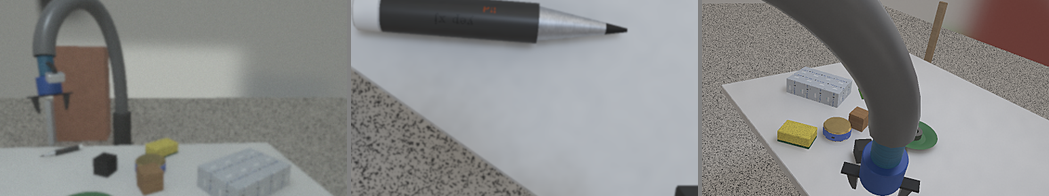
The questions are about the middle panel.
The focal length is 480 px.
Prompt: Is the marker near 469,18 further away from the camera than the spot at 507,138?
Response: no

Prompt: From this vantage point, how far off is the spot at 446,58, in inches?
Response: 9.2 inches

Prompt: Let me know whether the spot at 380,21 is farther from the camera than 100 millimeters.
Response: yes

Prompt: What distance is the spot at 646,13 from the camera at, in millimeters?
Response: 232 millimeters

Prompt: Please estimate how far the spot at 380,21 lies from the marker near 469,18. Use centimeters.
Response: 4.0 centimeters

